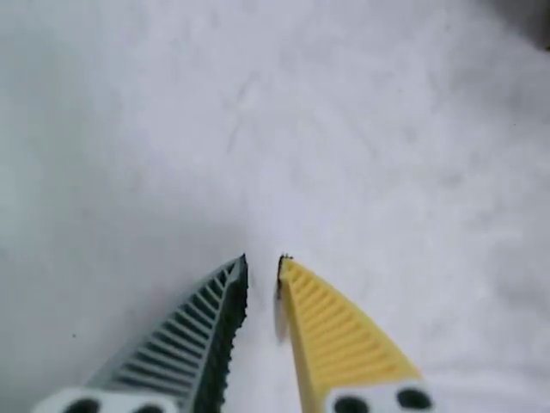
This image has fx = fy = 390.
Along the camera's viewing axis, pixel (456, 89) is 14.6 cm out.
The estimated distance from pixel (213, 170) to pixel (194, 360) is 7.7 cm.
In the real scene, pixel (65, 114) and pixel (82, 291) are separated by 6.9 cm, point to point.
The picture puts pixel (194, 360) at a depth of 8.8 cm.
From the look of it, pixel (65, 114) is 15.2 cm from the camera.
